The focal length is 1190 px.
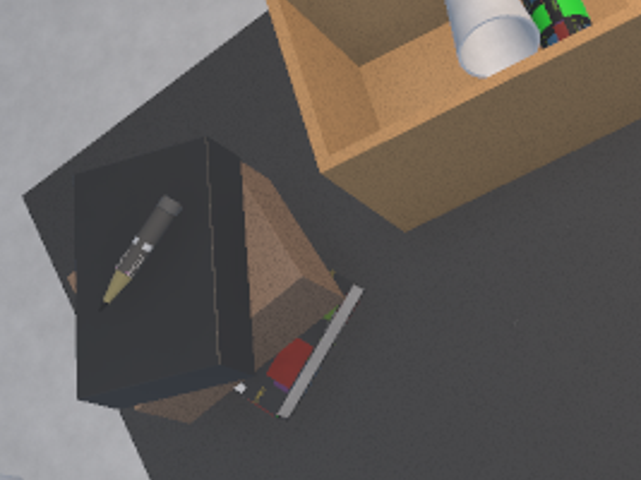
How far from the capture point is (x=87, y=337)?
3.539ft

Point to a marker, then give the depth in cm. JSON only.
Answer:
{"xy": [142, 246], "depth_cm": 106.0}

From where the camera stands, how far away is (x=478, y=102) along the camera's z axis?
3.196 ft

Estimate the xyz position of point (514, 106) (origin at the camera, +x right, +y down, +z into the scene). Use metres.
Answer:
(0.161, -0.113, 0.996)

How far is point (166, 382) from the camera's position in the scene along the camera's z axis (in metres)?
1.045

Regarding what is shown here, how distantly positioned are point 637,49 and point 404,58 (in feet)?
0.999

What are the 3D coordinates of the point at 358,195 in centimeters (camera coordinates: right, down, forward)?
(3.4, -3.9, 106.5)

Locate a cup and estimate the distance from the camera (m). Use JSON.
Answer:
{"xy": [481, 3], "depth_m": 1.038}

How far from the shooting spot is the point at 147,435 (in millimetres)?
1224

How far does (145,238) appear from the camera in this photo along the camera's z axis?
1.059 m

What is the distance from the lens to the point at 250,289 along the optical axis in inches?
42.72

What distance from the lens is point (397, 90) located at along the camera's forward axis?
1.202 meters

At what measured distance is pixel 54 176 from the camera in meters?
1.376
